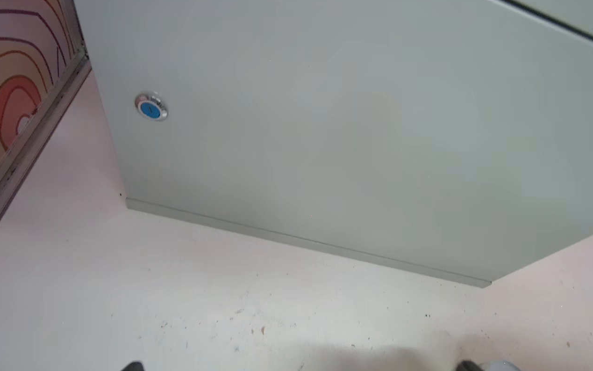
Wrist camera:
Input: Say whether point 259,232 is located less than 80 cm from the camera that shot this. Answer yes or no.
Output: Yes
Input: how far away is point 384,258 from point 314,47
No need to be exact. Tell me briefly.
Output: roughly 31 cm
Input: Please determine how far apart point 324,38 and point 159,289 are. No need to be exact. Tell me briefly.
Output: Around 30 cm.
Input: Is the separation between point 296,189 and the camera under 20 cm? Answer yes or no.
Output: No
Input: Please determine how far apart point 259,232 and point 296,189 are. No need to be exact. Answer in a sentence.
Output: That's roughly 11 cm.
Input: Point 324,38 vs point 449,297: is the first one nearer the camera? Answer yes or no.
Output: Yes
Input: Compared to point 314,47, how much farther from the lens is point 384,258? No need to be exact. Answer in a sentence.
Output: My estimate is 22 cm.
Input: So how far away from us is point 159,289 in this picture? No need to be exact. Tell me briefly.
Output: About 36 cm.
